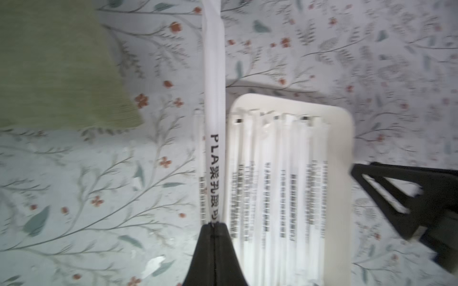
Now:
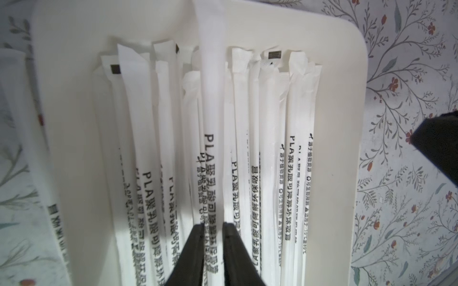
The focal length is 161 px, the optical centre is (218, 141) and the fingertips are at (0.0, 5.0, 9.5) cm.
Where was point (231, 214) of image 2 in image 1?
[278, 198]
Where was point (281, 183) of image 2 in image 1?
[307, 187]
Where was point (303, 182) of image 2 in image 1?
[321, 189]
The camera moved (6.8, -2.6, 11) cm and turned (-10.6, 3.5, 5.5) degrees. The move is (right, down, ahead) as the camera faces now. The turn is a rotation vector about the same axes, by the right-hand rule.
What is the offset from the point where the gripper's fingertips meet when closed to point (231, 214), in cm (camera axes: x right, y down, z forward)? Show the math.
In image 1: (278, 198)
Lens distortion: small
Without the rotation = (278, 198) rotated by (10.6, -3.5, -5.5) degrees = (268, 160)
Shift in y = 160 − 214 = -54 px
Pixels from centre = 160 − 141 = 19 px
Depth = (focal length × move down − pixels from centre × move ahead) ÷ shift = (161 × (-2.6) − 19 × 11) ÷ (-54) = (-418.6 − 209) ÷ (-54) = -627.6 ÷ (-54) = 11.6 cm
Right of the camera ≈ 1.0 cm
Down from the camera ≈ 5.0 cm
Offset = (right, down, depth) − fingertips = (1.0, 5.0, 11.6) − (0.0, 5.0, 9.5) = (1.0, 0.0, 2.1) cm
If I closed now, would that point be between the fingertips? no
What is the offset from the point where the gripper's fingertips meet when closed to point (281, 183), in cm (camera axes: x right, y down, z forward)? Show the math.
In image 1: (307, 187)
Lens distortion: small
Without the rotation = (307, 187) rotated by (10.6, -3.5, -5.5) degrees = (295, 148)
Shift in y = 148 − 183 = -35 px
Pixels from centre = 148 − 141 = 7 px
Depth = (focal length × move down − pixels from centre × move ahead) ÷ shift = (161 × (-2.6) − 7 × 11) ÷ (-35) = (-418.6 − 77) ÷ (-35) = -495.6 ÷ (-35) = 14.2 cm
Right of the camera ≈ 5.7 cm
Down from the camera ≈ 3.5 cm
Offset = (right, down, depth) − fingertips = (5.7, 3.5, 14.2) − (0.0, 5.0, 9.5) = (5.7, -1.5, 4.7) cm
If I closed now, would that point be between the fingertips? no
